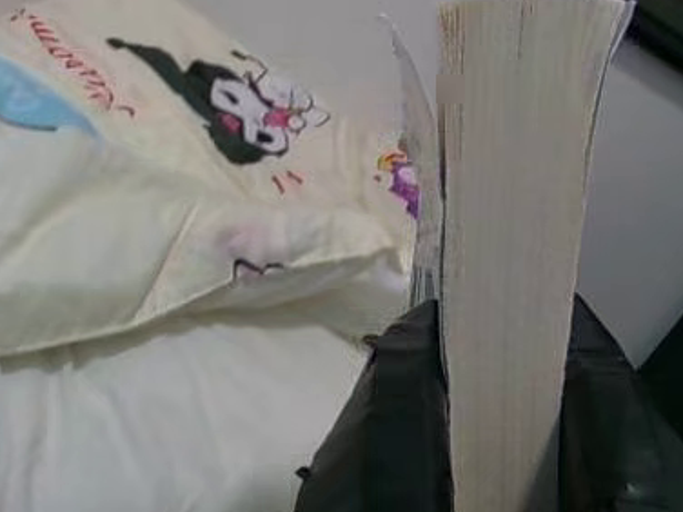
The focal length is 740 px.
How much distance separates the camera from the book near [518, 267]?
=> 80 mm
camera to pixel [538, 405] distance pls
=> 78 mm
Using depth, how far is pixel [113, 452] from pixel [538, 405]?
=> 290 mm
Answer this for the image: pixel [573, 398] closer to the camera than pixel [113, 507]?
=> Yep
checking depth order, pixel [113, 452] or pixel [367, 265] nearer the camera?
=> Pixel [113, 452]
Compute the depth of pixel [291, 233] in camera coordinates.
=> 426 mm
